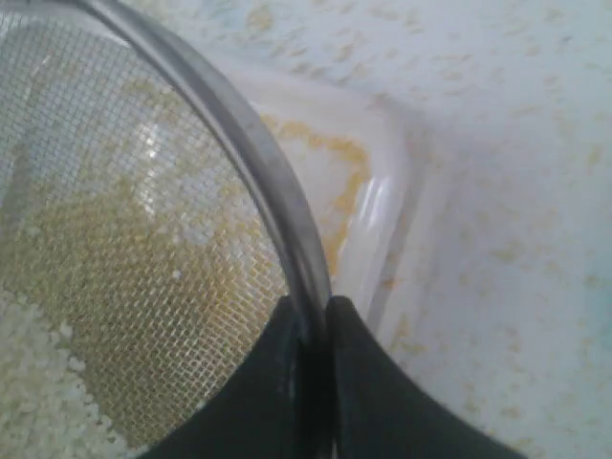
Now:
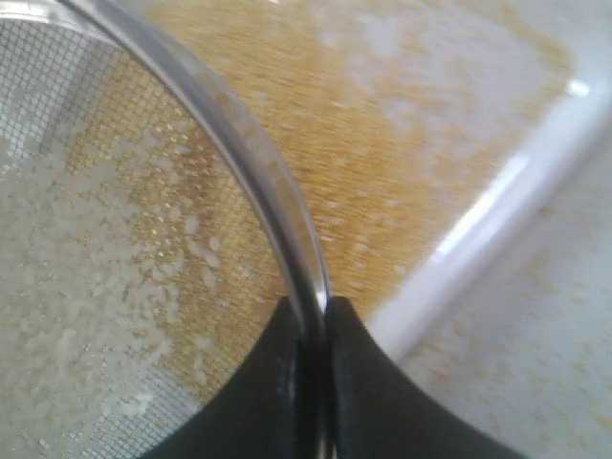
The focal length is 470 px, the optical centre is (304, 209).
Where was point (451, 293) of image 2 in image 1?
hidden
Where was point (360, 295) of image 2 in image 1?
hidden
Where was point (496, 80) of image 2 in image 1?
[309, 181]
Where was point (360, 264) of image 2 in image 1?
hidden
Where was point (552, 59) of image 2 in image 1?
[345, 148]
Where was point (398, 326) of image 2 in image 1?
hidden
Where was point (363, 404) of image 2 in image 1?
on the gripper
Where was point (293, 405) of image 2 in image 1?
on the gripper
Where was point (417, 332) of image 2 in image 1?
hidden
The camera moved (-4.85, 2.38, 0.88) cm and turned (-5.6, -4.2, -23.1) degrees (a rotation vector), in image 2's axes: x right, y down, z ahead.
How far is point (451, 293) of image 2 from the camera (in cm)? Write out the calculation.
In image 1: hidden, so can't triangulate
Estimated depth ≈ 19.2 cm
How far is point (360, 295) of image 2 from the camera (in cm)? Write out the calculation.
In image 1: hidden, so can't triangulate
Estimated depth ≈ 19.7 cm
